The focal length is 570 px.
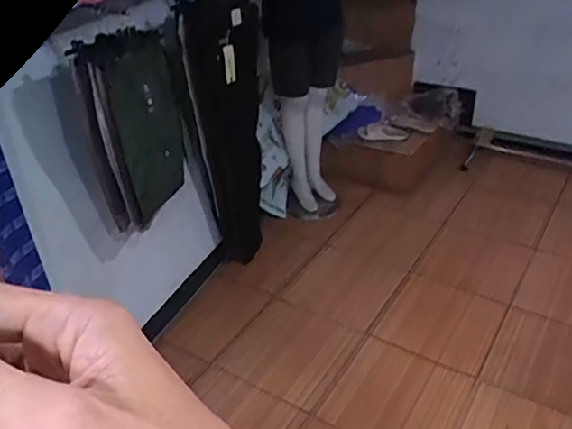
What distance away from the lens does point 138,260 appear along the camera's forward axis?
1.978m

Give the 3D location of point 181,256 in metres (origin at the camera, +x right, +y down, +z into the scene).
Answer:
(-0.396, 0.159, 2.152)

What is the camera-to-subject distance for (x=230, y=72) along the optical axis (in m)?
1.953

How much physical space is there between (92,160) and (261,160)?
2.692ft

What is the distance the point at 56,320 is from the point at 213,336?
2011 mm

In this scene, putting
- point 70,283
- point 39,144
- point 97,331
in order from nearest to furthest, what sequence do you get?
1. point 97,331
2. point 39,144
3. point 70,283

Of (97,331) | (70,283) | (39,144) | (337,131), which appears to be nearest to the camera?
(97,331)

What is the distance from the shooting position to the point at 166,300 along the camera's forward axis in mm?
2096

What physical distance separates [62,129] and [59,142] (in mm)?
43

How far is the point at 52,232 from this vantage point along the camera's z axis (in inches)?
69.57

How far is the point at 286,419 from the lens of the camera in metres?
1.818

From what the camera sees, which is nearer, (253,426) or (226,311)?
(253,426)

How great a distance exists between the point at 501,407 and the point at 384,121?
1531mm

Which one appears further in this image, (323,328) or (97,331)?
(323,328)

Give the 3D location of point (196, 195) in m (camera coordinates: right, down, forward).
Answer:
(-0.343, -0.074, 2.161)

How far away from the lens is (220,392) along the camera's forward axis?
6.215ft

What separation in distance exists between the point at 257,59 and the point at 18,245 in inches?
45.75

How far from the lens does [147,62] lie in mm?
1596

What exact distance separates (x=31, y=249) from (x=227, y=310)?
907 mm

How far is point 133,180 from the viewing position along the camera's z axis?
161.0cm

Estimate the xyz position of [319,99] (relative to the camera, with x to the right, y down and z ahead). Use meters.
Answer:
(0.146, -0.498, 2.450)

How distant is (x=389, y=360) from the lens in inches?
74.54

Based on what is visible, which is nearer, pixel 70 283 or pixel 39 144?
pixel 39 144
